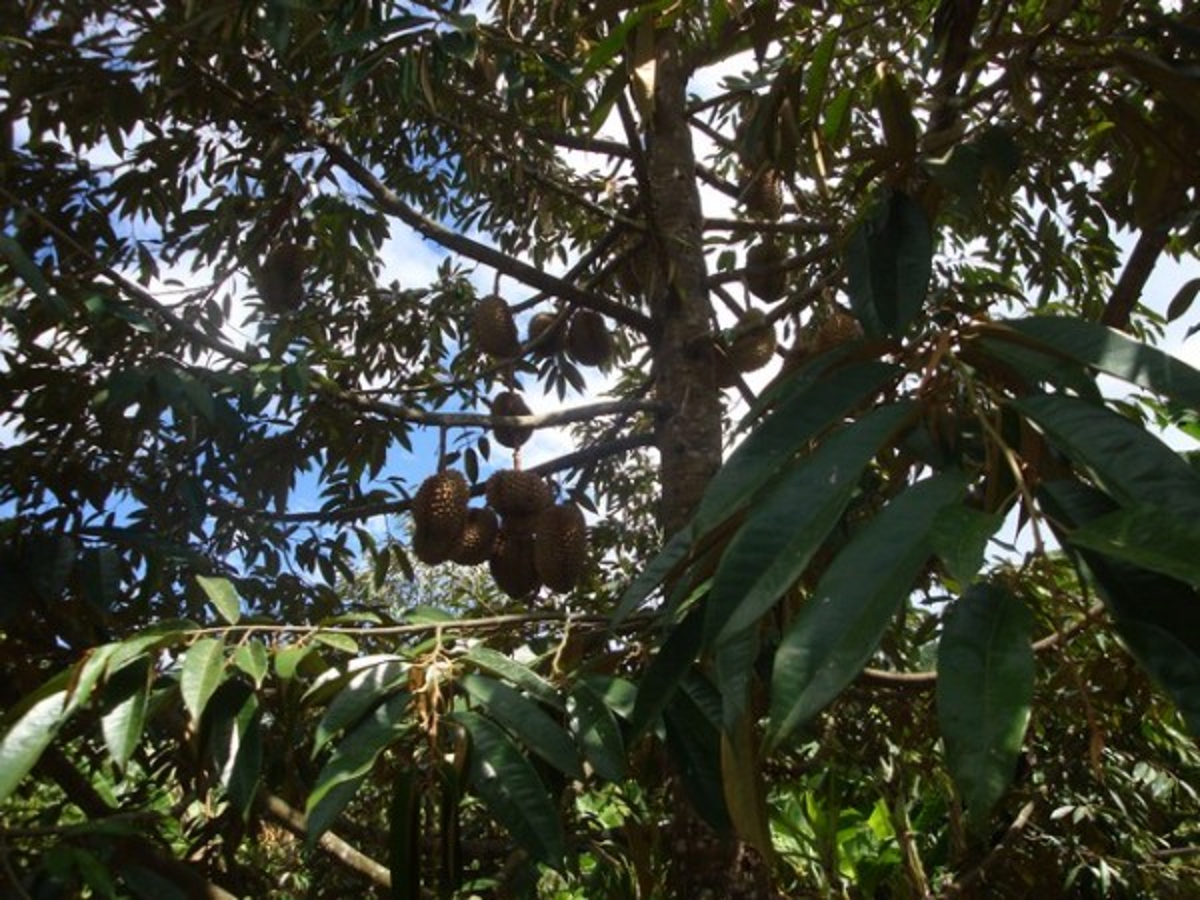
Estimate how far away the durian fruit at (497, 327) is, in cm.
226.8
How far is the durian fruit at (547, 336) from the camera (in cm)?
259.7
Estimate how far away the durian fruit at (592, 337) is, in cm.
245.7
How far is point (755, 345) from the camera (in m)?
2.125
